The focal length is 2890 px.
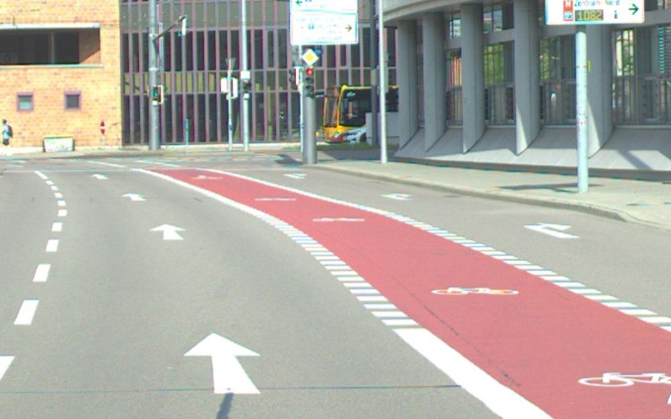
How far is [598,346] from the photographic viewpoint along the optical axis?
64.6 ft

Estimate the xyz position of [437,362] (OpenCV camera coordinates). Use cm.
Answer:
(65, 97, 1840)

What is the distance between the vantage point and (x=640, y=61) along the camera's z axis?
64779mm

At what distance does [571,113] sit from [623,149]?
264 inches

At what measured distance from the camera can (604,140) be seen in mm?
66346

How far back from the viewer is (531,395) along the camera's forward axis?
16100 mm

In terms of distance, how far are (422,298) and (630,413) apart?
1006 centimetres

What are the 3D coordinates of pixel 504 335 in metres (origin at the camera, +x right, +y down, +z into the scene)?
(1.21, 0.90, 20.71)

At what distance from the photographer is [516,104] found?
76.8 metres

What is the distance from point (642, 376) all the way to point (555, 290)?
8.82m

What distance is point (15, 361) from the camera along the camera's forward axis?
18456mm

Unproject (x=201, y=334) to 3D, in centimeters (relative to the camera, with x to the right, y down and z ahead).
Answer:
(-97, 89, 2091)

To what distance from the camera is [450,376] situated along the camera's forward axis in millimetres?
17422

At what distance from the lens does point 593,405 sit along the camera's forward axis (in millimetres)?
15553

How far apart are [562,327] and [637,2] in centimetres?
3195

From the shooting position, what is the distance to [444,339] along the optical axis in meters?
20.4
